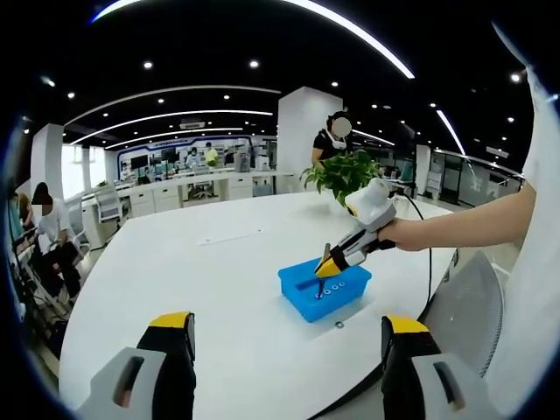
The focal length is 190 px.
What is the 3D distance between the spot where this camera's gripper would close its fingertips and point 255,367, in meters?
0.187

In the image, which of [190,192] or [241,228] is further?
[190,192]

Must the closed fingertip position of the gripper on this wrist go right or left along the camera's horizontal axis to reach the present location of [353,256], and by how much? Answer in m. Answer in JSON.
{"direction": "right", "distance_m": 0.101}

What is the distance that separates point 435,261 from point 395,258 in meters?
0.164

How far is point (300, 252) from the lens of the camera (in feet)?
1.811

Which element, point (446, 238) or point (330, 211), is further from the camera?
point (330, 211)

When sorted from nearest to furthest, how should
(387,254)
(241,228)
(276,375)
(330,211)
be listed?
(276,375)
(387,254)
(241,228)
(330,211)

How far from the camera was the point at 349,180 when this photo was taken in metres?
0.785

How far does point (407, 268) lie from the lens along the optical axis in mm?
461

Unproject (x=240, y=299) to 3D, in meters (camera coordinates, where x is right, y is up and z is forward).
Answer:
(-0.106, -0.152, 0.353)

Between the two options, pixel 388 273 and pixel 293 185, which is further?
pixel 293 185

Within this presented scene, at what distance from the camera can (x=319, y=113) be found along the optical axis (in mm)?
2861

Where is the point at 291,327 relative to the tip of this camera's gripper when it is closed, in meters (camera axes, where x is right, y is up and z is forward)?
(-0.002, -0.120, 0.177)

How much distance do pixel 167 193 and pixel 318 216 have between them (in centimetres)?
226.9

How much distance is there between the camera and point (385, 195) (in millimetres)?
263

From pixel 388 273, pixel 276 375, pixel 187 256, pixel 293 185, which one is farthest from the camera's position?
pixel 293 185

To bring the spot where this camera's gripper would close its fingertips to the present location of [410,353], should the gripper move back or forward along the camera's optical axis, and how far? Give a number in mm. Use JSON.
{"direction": "back", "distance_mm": 58}

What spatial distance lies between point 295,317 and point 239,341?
0.375ft

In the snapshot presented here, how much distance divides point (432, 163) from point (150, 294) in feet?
21.935

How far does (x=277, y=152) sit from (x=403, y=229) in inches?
149.42

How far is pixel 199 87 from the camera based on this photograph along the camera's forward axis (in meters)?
2.502

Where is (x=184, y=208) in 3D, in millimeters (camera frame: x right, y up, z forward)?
(-641, 108, 972)

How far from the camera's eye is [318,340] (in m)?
0.264

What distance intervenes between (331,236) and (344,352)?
0.460m

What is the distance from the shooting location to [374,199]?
26.9cm

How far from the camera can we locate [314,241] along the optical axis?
24.59 inches

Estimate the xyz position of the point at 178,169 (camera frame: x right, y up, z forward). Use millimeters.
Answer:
(-3358, 1716, 4601)
